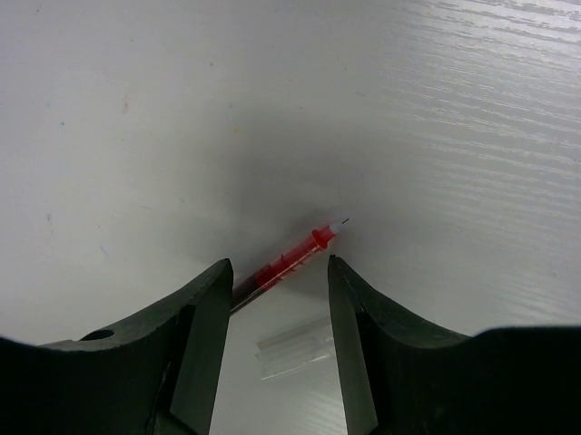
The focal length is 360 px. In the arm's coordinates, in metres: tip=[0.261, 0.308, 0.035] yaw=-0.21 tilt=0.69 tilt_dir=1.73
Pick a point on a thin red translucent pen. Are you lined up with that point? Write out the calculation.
Thin red translucent pen: pixel (273, 272)
Going straight down, the gripper lands at: (285, 260)
Offset right in the image: about -0.006 m
Offset up in the image: about -0.005 m
Image right, in the arm's axes = (cos(yaw), sin(yaw)) = (cos(-0.21), sin(-0.21)) = (0.978, -0.208)
Image up, in the arm's axes = (-sin(yaw), cos(yaw)) = (0.208, 0.978)
Move = offset right * image right + offset up * image up = -0.006 * (0.978, -0.208) + (-0.005) * (0.208, 0.978) = (-0.007, -0.004) m
Goal = tip + move = (0.261, 0.308) + (-0.007, -0.004) = (0.254, 0.304) m
Distance to move = sqrt((-0.007)^2 + (-0.004)^2) = 0.008 m
Lined up (within 0.02 m)? 0.008 < 0.02, so yes
